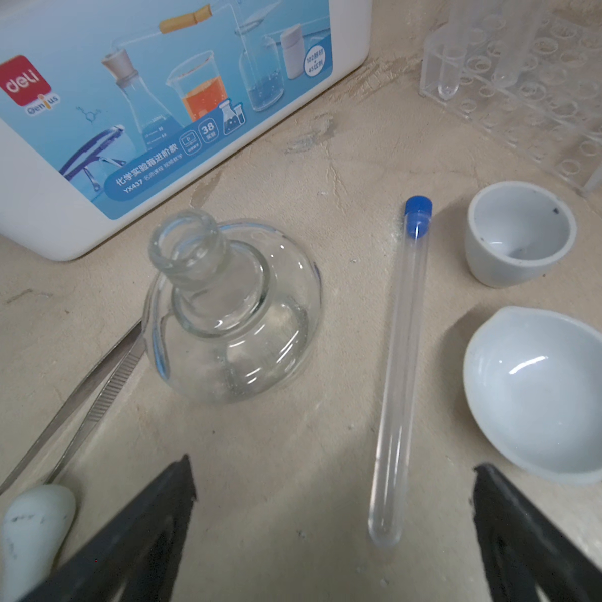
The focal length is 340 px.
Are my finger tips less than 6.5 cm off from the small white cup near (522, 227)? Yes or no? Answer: no
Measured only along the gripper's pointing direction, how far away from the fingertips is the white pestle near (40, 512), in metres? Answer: 0.028 m or so.
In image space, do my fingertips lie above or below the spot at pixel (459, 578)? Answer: In the image, the fingertips are above the spot at pixel (459, 578).
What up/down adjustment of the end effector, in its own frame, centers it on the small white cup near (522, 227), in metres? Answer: It's 0.038 m up.
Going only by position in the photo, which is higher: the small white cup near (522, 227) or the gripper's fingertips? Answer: In the photo, the small white cup near (522, 227) appears higher than the gripper's fingertips.
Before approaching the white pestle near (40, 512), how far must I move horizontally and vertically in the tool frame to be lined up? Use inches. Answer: You'd move 4.8 in to the left and 2.1 in down.
